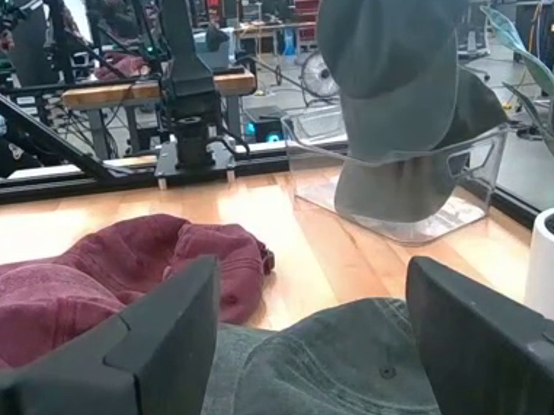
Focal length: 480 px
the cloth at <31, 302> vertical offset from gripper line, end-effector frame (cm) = down by 10.2
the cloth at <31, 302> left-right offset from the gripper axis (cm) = left by 15.9
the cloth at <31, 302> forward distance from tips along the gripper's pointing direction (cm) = 16.0
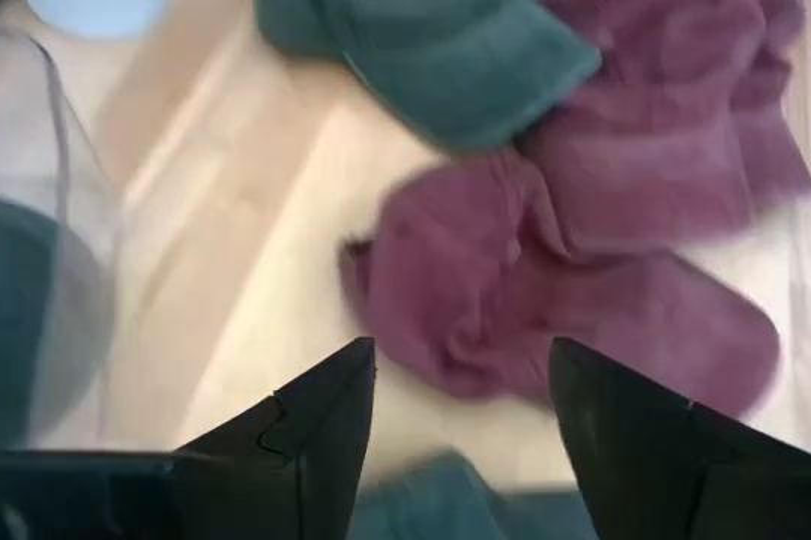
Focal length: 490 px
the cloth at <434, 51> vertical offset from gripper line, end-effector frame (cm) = up by 8.7
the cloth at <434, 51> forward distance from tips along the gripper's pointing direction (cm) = 27.4
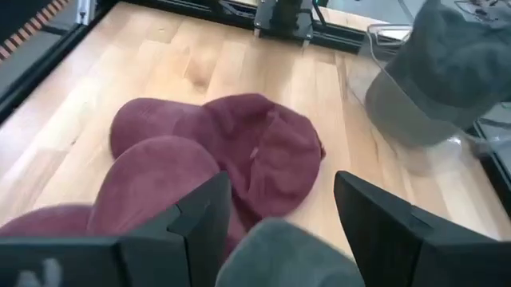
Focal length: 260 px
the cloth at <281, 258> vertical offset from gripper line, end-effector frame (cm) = down by 12.7
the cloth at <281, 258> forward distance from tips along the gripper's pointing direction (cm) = 9.1
